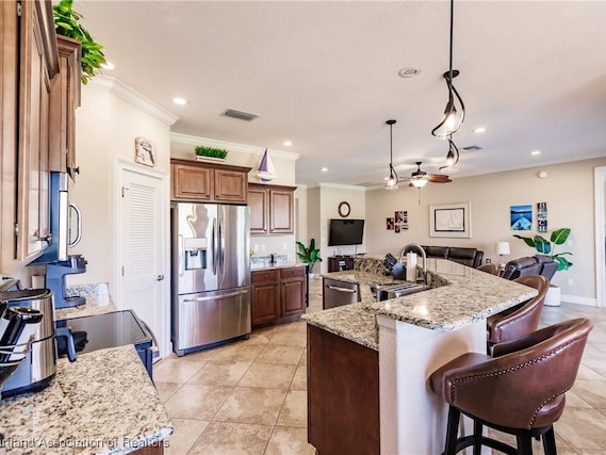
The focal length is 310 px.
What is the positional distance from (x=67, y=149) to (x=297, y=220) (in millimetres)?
7456

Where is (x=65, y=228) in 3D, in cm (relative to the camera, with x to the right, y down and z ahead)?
(-96, 0, 129)

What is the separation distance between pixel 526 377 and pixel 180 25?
2575mm

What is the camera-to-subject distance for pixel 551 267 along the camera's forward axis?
4675 millimetres

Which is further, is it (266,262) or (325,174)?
(325,174)

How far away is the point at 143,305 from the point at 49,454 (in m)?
2.67

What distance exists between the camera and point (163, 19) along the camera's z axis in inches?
75.0

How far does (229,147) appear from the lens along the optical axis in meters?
4.53

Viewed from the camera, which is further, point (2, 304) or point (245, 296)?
point (245, 296)

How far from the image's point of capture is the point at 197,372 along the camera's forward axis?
3133mm

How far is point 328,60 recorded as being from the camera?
2304 millimetres

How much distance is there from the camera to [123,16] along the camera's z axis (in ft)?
6.19

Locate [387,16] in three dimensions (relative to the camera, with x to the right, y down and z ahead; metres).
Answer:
(0.51, -1.26, 1.81)

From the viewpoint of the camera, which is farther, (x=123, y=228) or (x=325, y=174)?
(x=325, y=174)

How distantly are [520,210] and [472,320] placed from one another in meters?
6.27

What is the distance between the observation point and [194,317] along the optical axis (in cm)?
361

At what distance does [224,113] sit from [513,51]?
268 cm

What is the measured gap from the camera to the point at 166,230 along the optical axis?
349 centimetres

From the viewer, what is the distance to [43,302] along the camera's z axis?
107 cm

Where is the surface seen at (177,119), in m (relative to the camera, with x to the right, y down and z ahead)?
(-1.42, -1.22, 3.56)

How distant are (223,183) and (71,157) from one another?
8.22 ft

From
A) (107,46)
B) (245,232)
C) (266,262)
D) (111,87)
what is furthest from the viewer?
(266,262)

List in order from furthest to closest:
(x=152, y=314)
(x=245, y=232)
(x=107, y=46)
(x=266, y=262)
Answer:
(x=266, y=262), (x=245, y=232), (x=152, y=314), (x=107, y=46)
